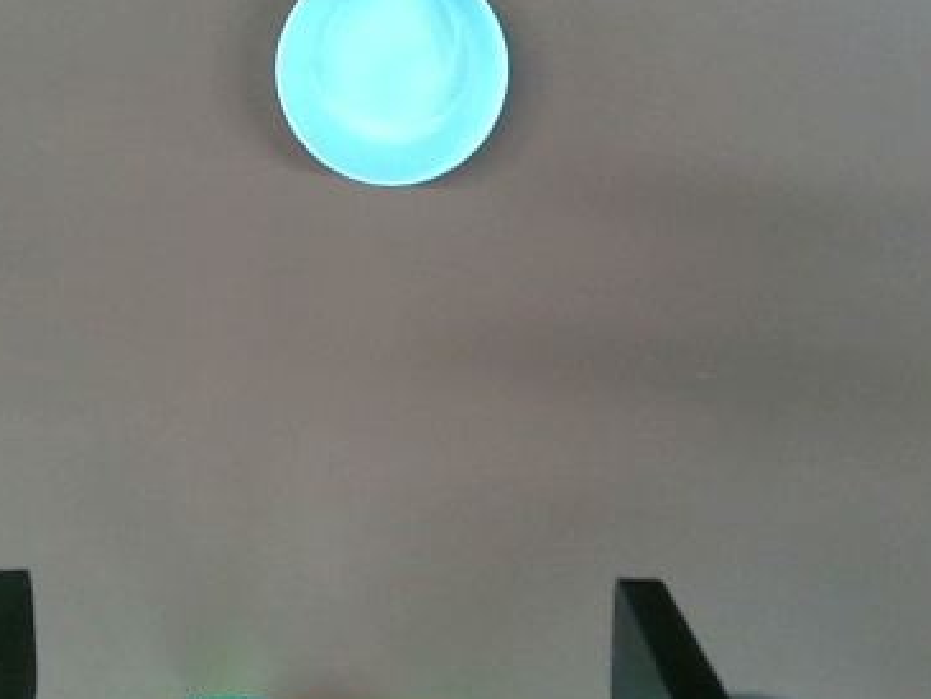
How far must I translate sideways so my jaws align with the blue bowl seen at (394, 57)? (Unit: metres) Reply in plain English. Centering the tool tip on the blue bowl seen at (394, 57) calls for a sideways translation of 0.013 m right.
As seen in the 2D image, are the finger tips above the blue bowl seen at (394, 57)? No.
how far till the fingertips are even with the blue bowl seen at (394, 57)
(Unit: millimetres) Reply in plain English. Depth-wise, along the approach, the blue bowl seen at (394, 57) lies in front of the fingers by 400 mm.
